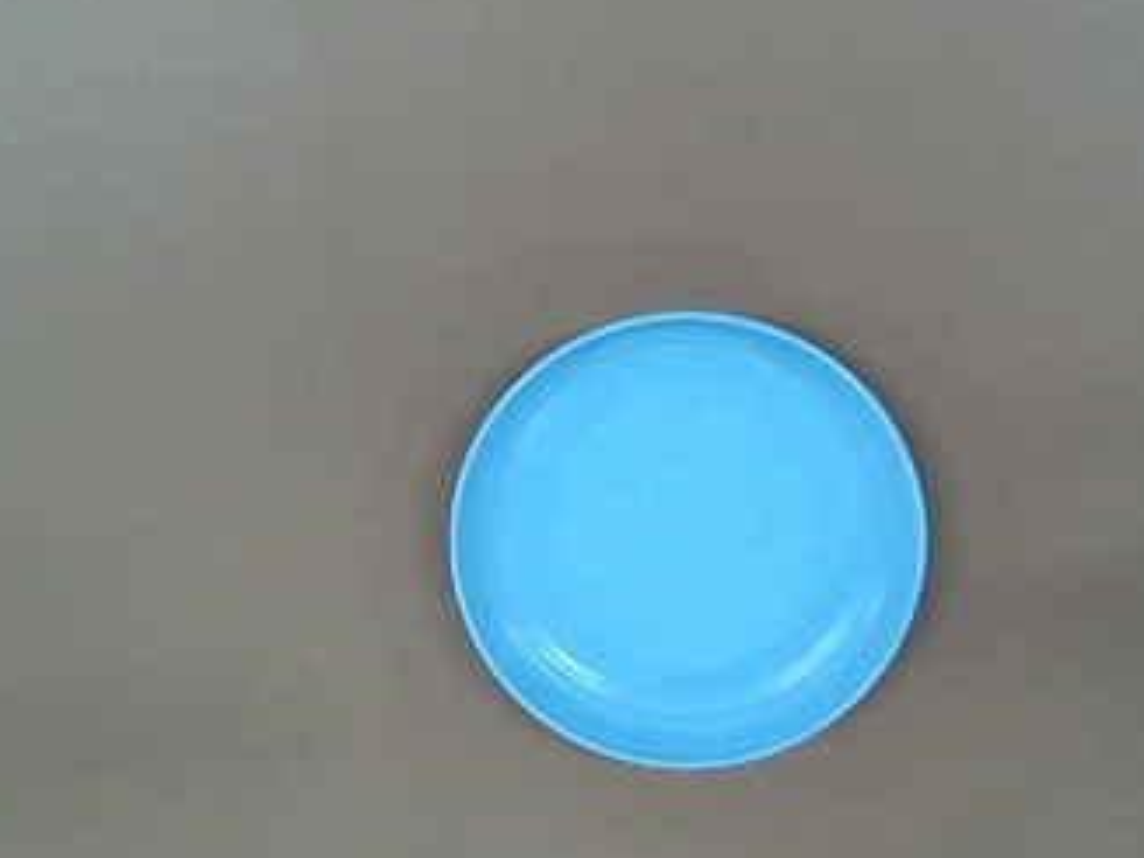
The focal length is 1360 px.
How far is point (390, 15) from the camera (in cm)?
54.2
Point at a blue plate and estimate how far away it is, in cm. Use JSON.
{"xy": [690, 527], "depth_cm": 57.5}
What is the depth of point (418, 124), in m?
0.551
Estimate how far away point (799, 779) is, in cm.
60.7
